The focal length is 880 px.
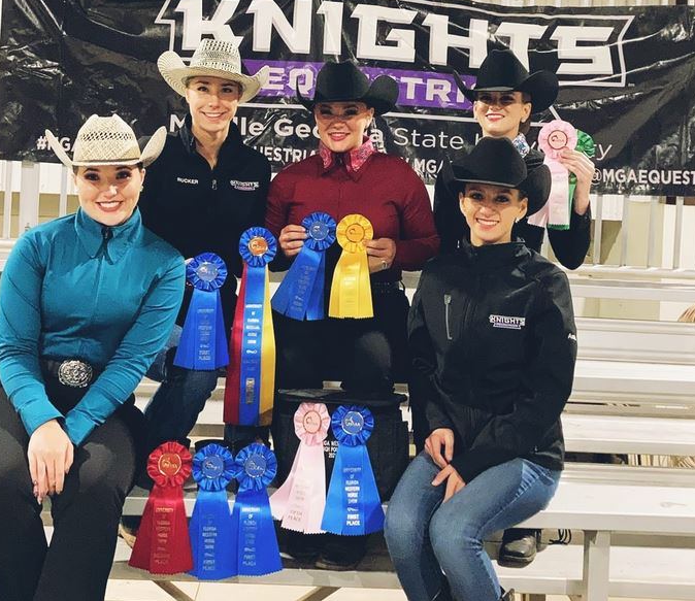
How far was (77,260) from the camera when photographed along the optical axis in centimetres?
195

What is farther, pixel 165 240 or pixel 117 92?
pixel 117 92

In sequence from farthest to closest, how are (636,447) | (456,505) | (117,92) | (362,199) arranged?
(117,92) → (636,447) → (362,199) → (456,505)

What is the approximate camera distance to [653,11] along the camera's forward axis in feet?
10.8

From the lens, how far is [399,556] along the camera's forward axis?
1.89m

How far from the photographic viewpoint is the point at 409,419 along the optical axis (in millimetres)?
2811

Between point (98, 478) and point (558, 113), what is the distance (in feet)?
7.44

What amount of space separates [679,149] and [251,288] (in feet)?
6.45

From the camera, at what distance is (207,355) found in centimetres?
208

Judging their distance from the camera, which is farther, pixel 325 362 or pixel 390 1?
pixel 390 1

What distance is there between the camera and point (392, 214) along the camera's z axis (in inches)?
88.2

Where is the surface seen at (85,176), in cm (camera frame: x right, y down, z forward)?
(-58, -28, 196)

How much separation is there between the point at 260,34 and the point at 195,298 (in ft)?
4.82

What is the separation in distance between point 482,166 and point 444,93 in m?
1.40

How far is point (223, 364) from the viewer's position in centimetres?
213

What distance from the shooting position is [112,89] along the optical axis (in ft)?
10.4

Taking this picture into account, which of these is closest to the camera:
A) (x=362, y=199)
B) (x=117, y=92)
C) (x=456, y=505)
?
(x=456, y=505)

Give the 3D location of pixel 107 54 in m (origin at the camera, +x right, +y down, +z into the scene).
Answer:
(-0.86, -0.89, 3.16)

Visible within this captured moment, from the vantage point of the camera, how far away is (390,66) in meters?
3.26

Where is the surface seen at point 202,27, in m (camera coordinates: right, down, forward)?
(-0.53, -0.99, 3.19)

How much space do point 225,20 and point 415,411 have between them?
179 centimetres

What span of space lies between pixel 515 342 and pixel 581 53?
1.76 meters

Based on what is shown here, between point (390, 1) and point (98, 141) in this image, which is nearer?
point (98, 141)
